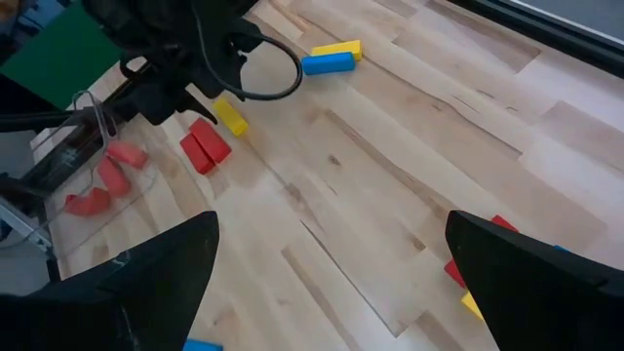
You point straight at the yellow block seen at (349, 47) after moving 1.7 inches to the right and 2.6 inches up.
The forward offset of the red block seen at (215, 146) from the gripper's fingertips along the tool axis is 14.4 inches.
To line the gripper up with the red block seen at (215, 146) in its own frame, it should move 6.1 inches to the left and 3.0 inches down.
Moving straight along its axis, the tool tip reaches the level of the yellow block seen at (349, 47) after 15.6 inches.
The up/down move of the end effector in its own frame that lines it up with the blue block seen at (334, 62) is 1.7 inches up.
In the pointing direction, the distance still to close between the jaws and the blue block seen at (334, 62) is 15.1 inches.
